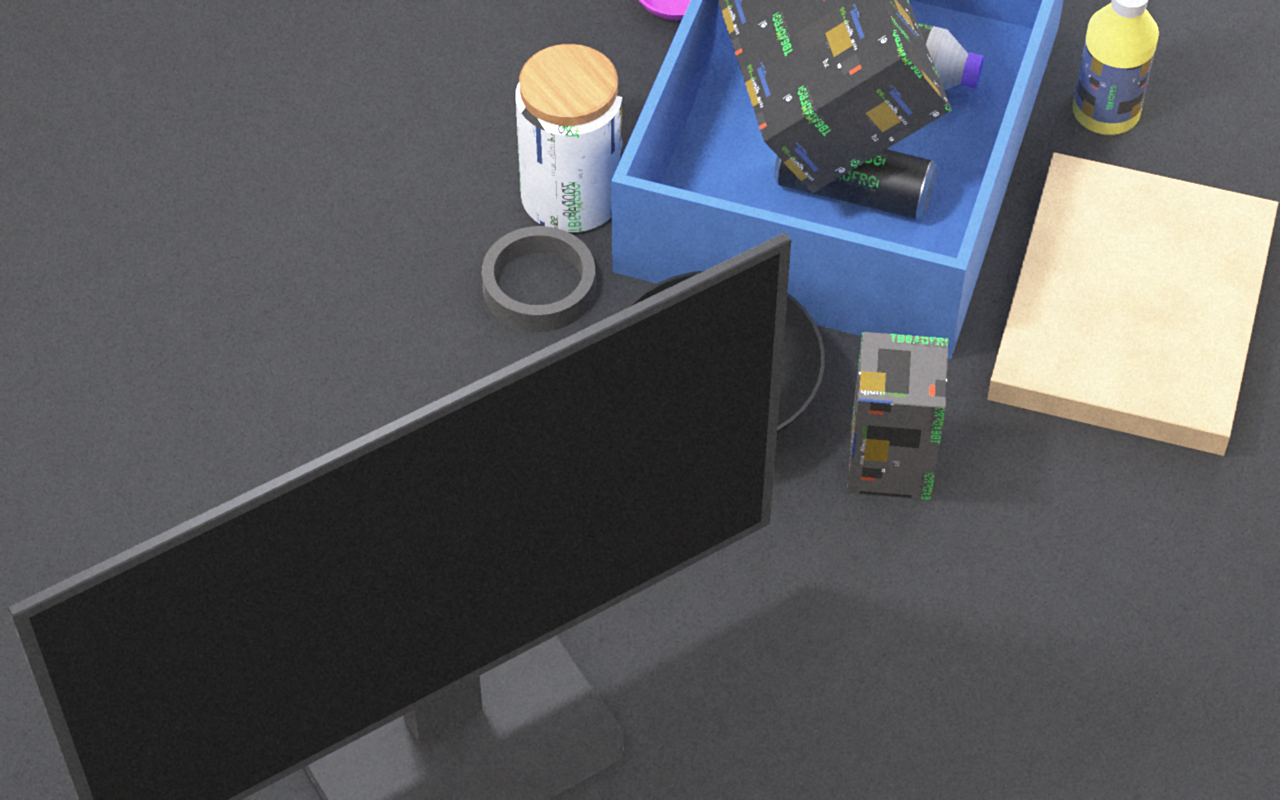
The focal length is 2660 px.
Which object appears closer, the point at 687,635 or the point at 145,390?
the point at 687,635

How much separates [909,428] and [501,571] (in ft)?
1.254

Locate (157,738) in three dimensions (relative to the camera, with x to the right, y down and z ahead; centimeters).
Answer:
(-32.3, 22.6, 178.0)

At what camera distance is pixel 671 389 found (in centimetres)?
181.6

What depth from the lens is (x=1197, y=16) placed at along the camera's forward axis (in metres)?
2.467

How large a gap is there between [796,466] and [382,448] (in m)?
0.574

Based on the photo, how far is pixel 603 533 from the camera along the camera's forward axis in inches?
75.18

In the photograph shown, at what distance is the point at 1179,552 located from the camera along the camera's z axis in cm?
212.2

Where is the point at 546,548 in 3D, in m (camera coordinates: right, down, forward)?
(-0.066, 0.105, 1.880)

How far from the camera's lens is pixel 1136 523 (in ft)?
7.016

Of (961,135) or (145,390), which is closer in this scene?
(145,390)

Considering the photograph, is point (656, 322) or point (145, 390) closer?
point (656, 322)

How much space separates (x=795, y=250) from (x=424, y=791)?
54.4cm

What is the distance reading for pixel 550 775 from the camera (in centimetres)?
199.4

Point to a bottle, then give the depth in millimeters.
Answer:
(1115, 67), 2311 millimeters

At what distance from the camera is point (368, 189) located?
2342 millimetres

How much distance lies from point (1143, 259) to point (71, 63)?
0.980 meters

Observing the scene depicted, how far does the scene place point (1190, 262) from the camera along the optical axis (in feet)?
7.413
